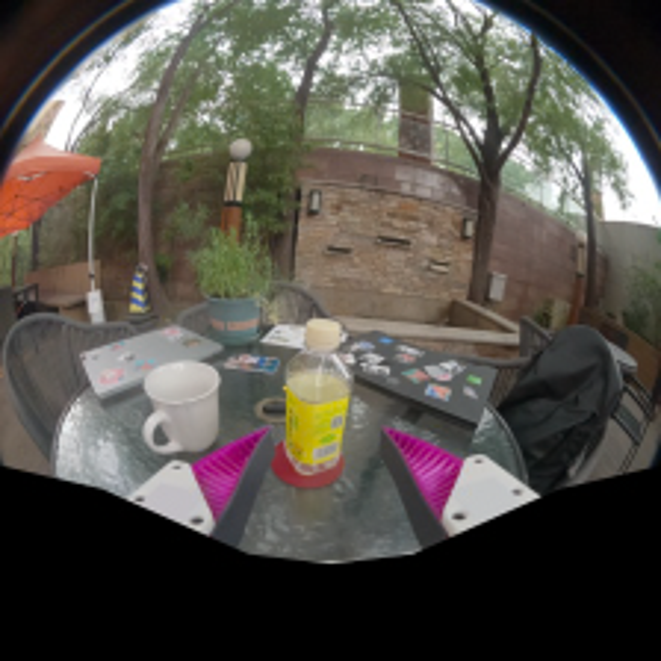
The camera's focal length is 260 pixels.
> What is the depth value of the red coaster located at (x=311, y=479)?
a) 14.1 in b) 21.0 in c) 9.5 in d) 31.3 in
c
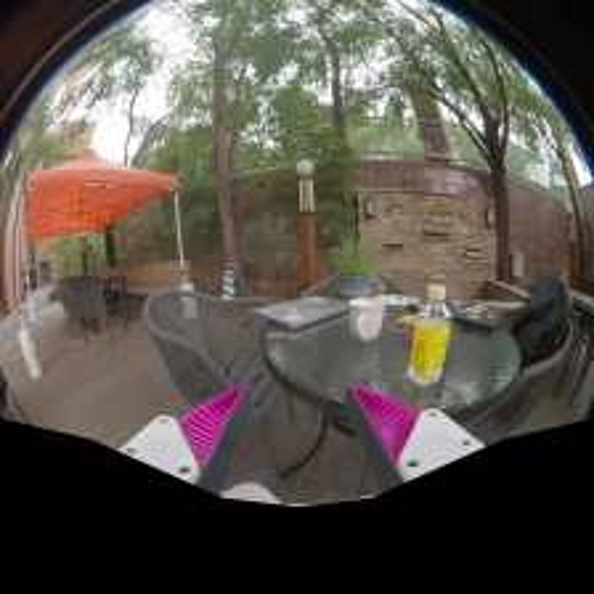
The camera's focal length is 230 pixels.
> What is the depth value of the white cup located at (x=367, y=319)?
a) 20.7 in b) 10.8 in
a
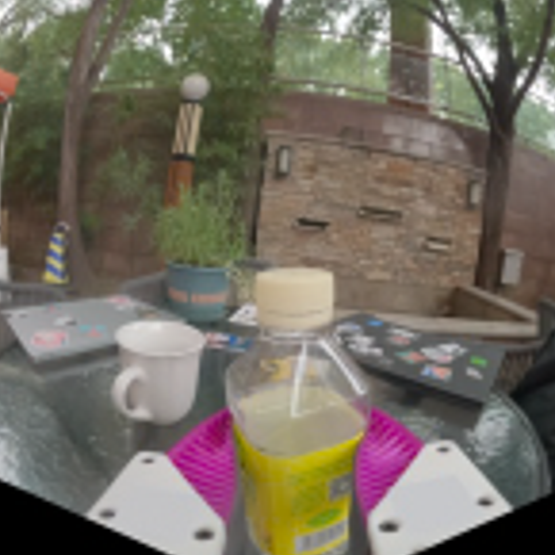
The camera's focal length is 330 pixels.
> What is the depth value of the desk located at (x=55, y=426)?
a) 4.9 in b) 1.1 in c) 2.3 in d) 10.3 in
d
